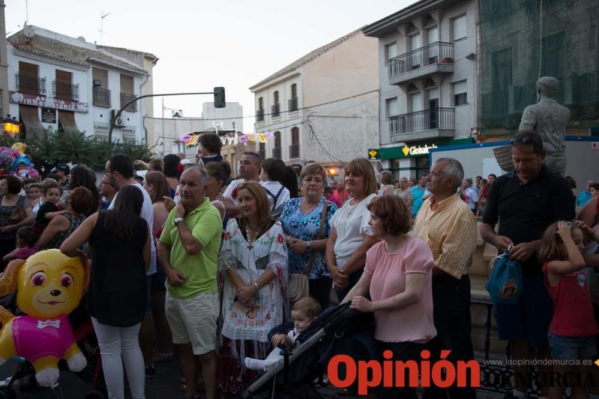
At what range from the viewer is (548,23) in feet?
62.2

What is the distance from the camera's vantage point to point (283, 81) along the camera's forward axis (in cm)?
4200

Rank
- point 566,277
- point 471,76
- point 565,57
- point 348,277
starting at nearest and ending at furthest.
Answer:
point 566,277, point 348,277, point 565,57, point 471,76

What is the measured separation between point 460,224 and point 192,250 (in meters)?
2.01

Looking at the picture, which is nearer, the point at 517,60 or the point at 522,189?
the point at 522,189

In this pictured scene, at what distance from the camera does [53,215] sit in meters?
5.14

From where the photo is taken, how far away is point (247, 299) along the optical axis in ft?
14.4

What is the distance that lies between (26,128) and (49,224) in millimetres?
29473

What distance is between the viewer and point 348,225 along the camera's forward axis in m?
4.44

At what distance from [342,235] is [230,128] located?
174ft

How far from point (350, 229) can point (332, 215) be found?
0.51m

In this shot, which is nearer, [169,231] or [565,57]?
[169,231]

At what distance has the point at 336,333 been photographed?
11.6ft

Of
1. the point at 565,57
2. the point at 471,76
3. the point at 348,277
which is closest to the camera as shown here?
the point at 348,277

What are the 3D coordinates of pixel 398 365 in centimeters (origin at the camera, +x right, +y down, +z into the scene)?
(63, 106, 346)

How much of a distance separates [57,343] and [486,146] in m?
13.5

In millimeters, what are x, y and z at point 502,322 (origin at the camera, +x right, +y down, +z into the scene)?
(1499, 905, 3994)

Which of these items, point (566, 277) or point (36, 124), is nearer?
point (566, 277)

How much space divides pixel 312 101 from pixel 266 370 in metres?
36.8

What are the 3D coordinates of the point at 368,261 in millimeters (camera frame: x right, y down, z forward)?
(474, 427, 3715)

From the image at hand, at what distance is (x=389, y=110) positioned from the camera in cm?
3097

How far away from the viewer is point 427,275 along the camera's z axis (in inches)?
136

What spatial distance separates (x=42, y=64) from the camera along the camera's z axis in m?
32.5
